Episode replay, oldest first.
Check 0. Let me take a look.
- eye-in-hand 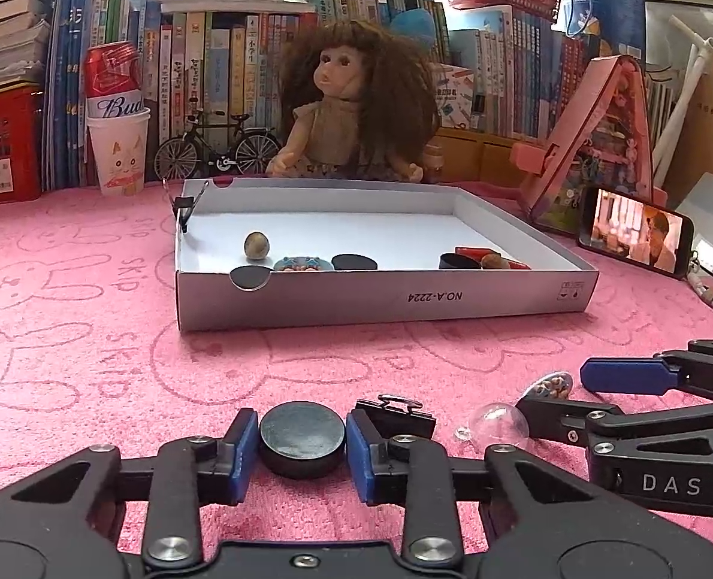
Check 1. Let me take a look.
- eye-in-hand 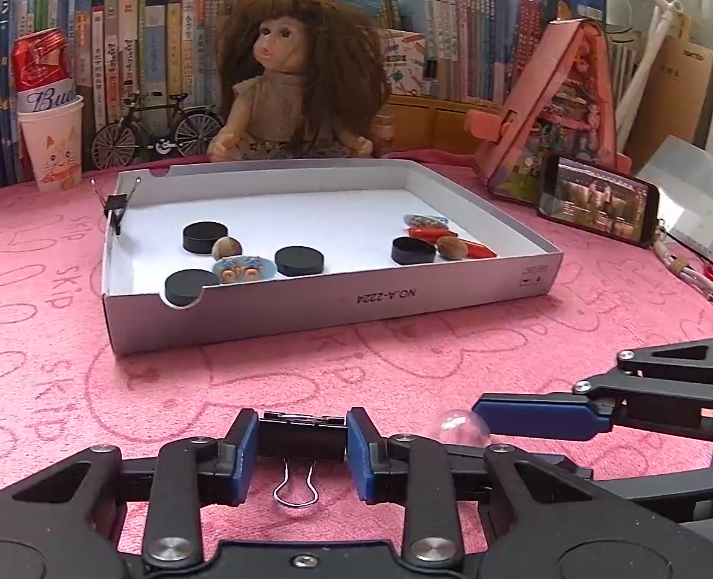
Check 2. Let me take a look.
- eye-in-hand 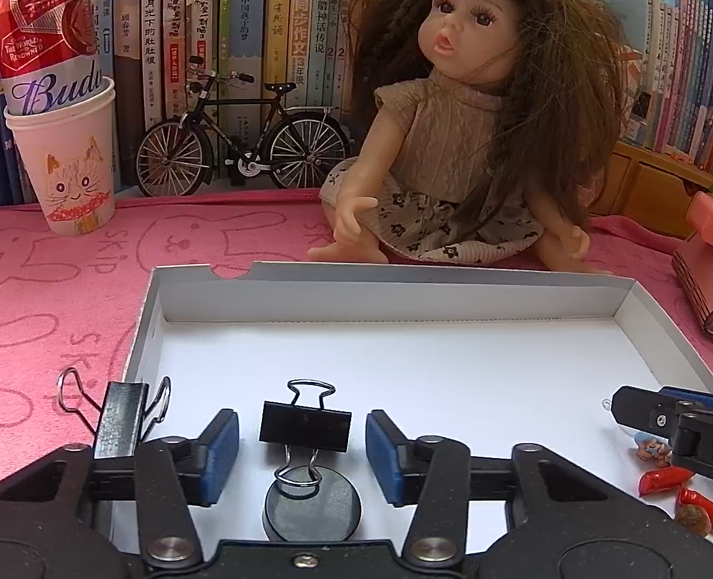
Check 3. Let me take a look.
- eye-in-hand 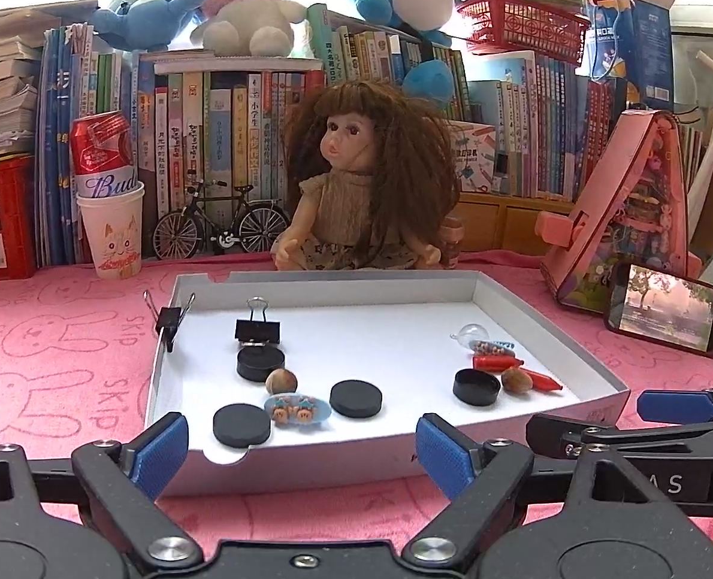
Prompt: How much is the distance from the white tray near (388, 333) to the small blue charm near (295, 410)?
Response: Approx. 5.8 inches.

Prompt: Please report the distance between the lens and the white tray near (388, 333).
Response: Approx. 15.0 inches.

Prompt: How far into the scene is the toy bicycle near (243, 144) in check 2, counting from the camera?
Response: Approx. 13.0 inches.

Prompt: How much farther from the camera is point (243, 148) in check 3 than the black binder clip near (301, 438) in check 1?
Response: 15.3 inches.

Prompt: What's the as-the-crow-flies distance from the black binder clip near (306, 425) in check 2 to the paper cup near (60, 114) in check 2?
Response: Approx. 8.8 inches.

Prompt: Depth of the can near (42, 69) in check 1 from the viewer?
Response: Approx. 12.9 inches.

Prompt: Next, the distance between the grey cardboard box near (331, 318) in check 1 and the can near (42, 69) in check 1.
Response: Approx. 15.4 inches.

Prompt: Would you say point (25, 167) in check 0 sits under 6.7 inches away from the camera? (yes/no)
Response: No.

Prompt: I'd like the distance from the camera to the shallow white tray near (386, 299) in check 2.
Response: Approx. 9.1 inches.

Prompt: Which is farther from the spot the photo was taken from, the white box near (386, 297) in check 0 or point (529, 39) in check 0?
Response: Point (529, 39) in check 0.

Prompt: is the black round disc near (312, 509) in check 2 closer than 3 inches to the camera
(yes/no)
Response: No.

